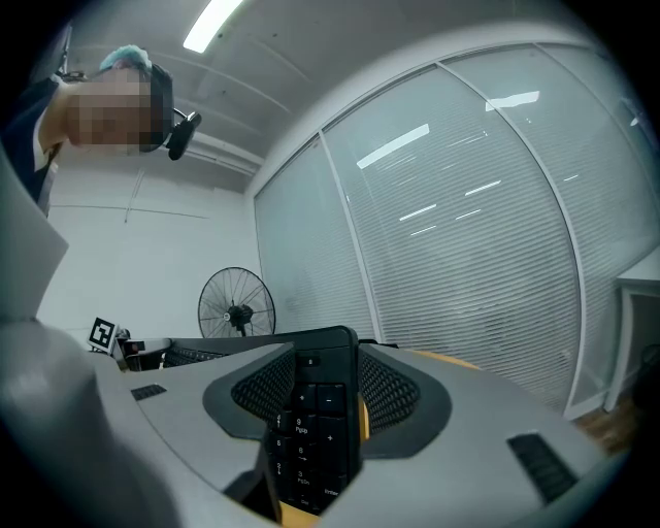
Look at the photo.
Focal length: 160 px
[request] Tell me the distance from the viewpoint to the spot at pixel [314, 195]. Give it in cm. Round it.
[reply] 112cm
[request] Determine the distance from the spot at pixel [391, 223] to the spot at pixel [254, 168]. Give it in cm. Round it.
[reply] 193cm
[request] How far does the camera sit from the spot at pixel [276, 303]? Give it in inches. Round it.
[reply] 52in
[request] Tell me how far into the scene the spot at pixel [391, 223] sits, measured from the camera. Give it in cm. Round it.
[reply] 78cm
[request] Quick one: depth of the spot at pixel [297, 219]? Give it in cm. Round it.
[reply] 121cm
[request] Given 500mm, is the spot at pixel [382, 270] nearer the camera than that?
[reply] no
